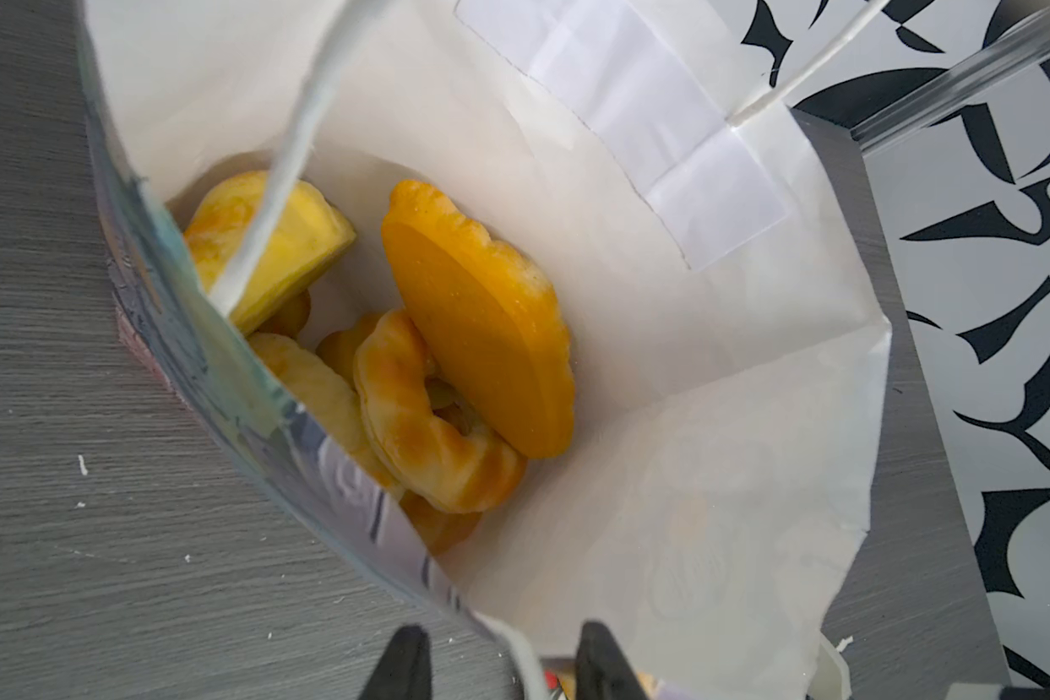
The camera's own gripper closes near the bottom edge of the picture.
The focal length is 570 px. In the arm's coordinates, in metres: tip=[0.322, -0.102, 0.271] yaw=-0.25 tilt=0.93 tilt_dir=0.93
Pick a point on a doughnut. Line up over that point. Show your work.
Doughnut: at (467, 472)
Where the gripper would land: (265, 604)
Error right in the picture ≈ 0.059 m
Error up in the picture ≈ 0.053 m
Picture right, in the arm's axes = (cos(yaw), sin(yaw)) = (cos(-0.25), sin(-0.25)) = (0.969, -0.247)
Picture up, in the arm's axes = (-sin(yaw), cos(yaw)) = (0.247, 0.969)
Move = error right × picture right + error up × picture up = 0.059 × (0.969, -0.247) + 0.053 × (0.247, 0.969) = (0.070, 0.037) m
New position = tip + move = (0.322, -0.102) + (0.070, 0.037) = (0.392, -0.065) m
Distance to move = √(0.070² + 0.037²) = 0.079 m
Lined up before the move (within 0.02 m)? 0.079 ≥ 0.02, so no
